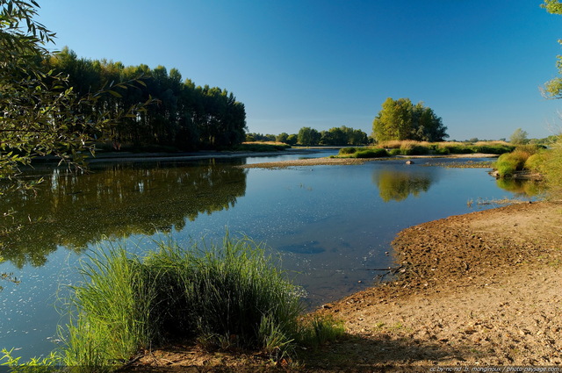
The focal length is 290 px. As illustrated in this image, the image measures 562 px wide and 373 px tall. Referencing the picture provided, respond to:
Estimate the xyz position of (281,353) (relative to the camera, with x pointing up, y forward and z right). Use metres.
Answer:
(-1.57, 2.75, 0.00)

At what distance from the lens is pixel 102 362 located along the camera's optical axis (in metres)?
2.42

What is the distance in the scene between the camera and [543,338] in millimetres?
2990

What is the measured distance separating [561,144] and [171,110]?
51907 millimetres

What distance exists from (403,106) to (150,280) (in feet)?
239

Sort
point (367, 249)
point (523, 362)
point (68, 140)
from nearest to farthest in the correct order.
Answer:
point (68, 140) < point (523, 362) < point (367, 249)

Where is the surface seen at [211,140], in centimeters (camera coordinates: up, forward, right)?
(1085, 6944, -1658)

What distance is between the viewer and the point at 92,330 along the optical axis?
2.77 m

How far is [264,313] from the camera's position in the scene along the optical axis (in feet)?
9.56

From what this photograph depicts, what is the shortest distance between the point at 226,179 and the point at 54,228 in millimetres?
13082

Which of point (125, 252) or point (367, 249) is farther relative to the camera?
point (367, 249)

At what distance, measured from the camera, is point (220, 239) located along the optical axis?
312 inches

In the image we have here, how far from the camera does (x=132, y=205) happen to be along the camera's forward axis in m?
12.4

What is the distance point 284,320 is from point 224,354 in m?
0.65

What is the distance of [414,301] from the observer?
15.0ft

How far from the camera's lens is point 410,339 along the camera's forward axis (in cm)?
324

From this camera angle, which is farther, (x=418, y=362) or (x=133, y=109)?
(x=418, y=362)

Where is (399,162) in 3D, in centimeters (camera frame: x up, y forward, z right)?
(307, 3788, 1530)

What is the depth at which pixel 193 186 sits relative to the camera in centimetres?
1805

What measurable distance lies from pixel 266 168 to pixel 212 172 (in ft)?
24.0

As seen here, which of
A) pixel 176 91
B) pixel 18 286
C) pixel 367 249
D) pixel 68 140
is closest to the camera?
pixel 68 140

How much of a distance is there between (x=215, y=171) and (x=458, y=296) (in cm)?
2481
